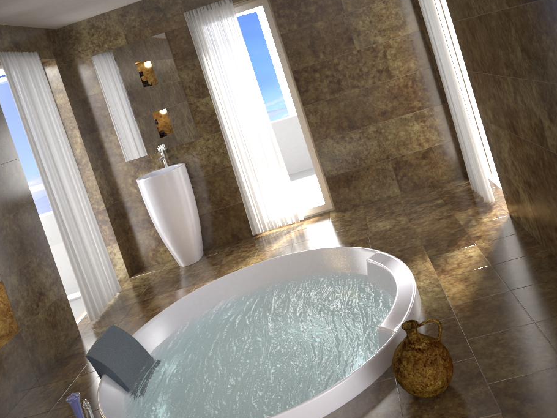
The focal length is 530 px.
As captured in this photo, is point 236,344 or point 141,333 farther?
point 141,333

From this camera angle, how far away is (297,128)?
7.56 meters

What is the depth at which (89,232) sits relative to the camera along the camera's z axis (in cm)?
473

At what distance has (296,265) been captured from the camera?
385cm

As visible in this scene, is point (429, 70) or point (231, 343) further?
point (429, 70)

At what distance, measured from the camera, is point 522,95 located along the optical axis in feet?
8.54

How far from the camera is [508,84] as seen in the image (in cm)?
276

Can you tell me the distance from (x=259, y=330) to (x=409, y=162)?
2.43 m

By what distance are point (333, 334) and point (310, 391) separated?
43 centimetres

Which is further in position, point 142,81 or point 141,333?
point 142,81

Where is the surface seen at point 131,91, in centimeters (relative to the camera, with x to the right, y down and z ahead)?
(-142, -112, 503)

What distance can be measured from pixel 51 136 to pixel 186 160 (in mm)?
1246

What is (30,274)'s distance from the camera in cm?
395

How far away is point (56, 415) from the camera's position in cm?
332

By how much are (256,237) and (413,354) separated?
3251 millimetres

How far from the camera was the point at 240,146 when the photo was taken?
508cm

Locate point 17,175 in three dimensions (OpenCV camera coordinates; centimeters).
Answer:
(-193, -25, 400)

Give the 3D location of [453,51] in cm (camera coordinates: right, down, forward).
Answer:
(153, -136, 441)

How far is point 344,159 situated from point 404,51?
1.16 metres

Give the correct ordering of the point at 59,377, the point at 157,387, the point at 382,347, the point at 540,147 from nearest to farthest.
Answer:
the point at 382,347
the point at 540,147
the point at 157,387
the point at 59,377

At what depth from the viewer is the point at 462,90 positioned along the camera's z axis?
4.51 m

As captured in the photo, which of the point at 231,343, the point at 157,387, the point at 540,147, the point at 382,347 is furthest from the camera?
the point at 231,343

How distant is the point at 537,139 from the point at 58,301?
3.49m
